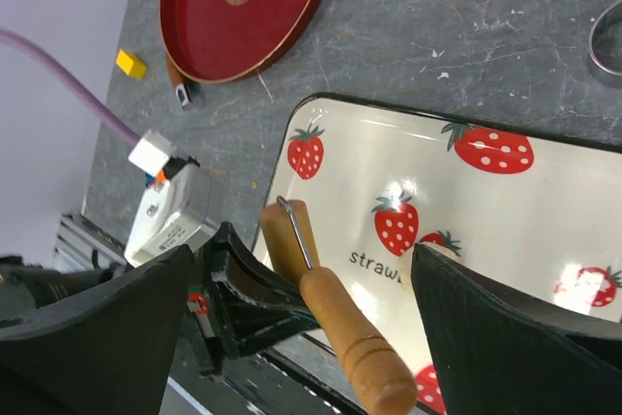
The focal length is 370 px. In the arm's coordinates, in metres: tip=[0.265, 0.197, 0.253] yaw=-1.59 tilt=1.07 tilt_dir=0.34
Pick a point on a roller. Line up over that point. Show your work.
Roller: at (385, 397)
Spot straight below the gripper: (441, 243)
Offset right in the image ≈ 0.029 m, after correcting for the viewing angle (in raw pixels, the point is left of the landing spot)
Offset up in the image ≈ -0.054 m
Image right, in the arm's axes = (cos(yaw), sin(yaw)) = (cos(-1.59), sin(-1.59)) = (-0.019, -1.000)
Image up, in the arm's axes = (-sin(yaw), cos(yaw)) = (1.000, -0.019)
Move = offset right × image right + offset up × image up = 0.029 × (-0.019, -1.000) + (-0.054) × (1.000, -0.019) = (-0.055, -0.028) m
Goal = tip + move = (0.265, 0.197) + (-0.055, -0.028) = (0.210, 0.169) m
Distance to move = √((-0.055)² + (-0.028)²) = 0.062 m
Already lined up (within 0.02 m)? 0.062 ≥ 0.02, so no
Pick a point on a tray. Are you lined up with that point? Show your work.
Tray: at (549, 205)
Spot straight below the gripper: (441, 243)
Offset right in the image ≈ 0.088 m
Offset up in the image ≈ 0.032 m
Image right, in the arm's axes = (cos(yaw), sin(yaw)) = (cos(-1.59), sin(-1.59)) = (-0.019, -1.000)
Image up, in the arm's axes = (-sin(yaw), cos(yaw)) = (1.000, -0.019)
Move = offset right × image right + offset up × image up = 0.088 × (-0.019, -1.000) + 0.032 × (1.000, -0.019) = (0.030, -0.089) m
Goal = tip + move = (0.265, 0.197) + (0.030, -0.089) = (0.295, 0.108) m
Distance to move = √(0.030² + (-0.089)²) = 0.094 m
Lined up (within 0.02 m)? 0.094 ≥ 0.02, so no
